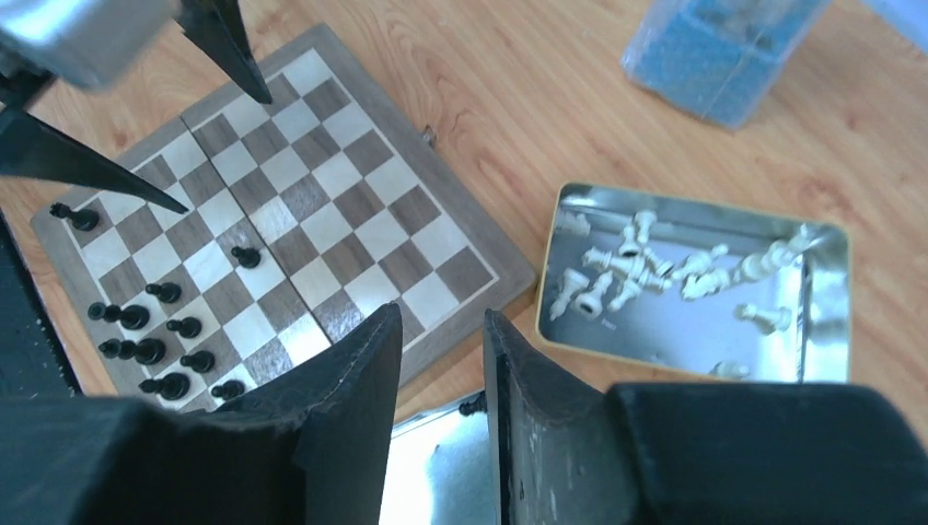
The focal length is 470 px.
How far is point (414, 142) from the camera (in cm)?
36.5
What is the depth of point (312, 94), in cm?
38.1
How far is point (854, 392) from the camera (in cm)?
3.4
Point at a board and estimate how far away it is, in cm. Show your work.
Location: (311, 179)
Edge pixels: (110, 376), (432, 151)
Size in the image = √((432 - 110)² + (376 - 151)²) = 393 px
Actual size ≈ 28.6 cm
Depth = focal length · actual size / size in the image = 470 · 28.6 / 393 = 34.2 cm
